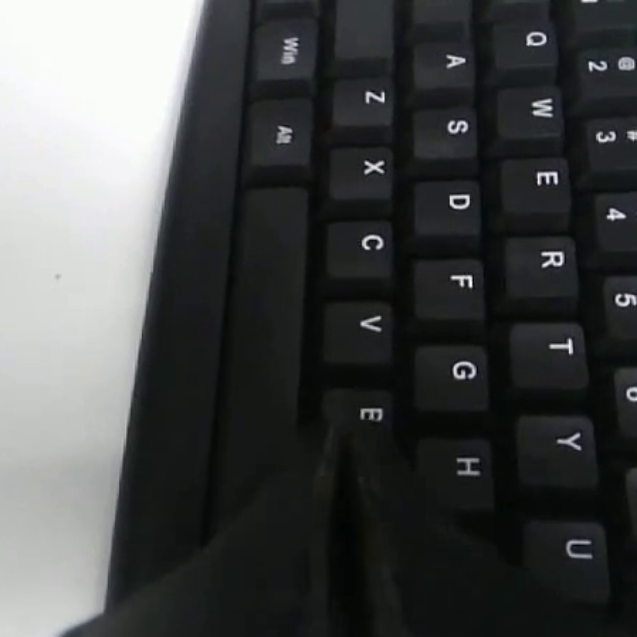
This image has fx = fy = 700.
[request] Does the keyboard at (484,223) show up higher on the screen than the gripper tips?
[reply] Yes.
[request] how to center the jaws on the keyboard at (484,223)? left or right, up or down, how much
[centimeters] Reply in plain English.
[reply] Move 3.2 cm right and 3.8 cm up to align with the keyboard.
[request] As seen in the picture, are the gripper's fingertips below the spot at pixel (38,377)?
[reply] Yes.
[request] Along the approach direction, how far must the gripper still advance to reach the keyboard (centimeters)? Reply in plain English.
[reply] Something like 5.0 cm.
